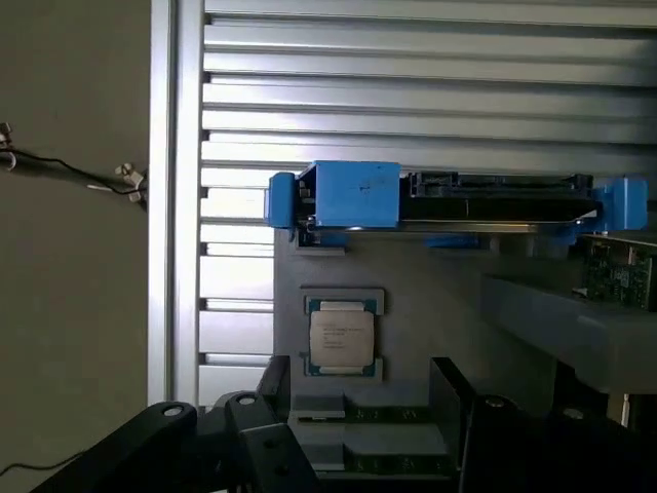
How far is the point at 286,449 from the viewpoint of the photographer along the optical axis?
8.0 centimetres

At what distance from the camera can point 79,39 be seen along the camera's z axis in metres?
1.083

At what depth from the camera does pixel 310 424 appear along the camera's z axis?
0.262 meters

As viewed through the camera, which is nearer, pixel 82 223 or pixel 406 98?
pixel 406 98

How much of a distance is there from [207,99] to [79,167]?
3.342 ft

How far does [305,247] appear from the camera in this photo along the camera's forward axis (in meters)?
0.242

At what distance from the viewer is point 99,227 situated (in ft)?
3.565

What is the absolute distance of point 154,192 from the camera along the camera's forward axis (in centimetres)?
28.0

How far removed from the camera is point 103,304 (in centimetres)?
109.7

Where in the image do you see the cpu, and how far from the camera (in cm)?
(342, 340), 26.5 cm

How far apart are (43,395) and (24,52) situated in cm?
94.6

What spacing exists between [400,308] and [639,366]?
150mm

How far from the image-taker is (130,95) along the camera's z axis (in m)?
1.082

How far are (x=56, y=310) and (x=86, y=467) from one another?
1.251 meters

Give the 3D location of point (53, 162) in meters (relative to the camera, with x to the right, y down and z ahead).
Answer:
(-0.746, -0.241, 1.088)

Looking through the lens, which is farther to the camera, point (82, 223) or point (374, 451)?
point (82, 223)

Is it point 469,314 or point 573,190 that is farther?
point 469,314

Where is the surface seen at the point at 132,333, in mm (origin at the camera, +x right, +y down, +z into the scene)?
(-534, 225, 1099)
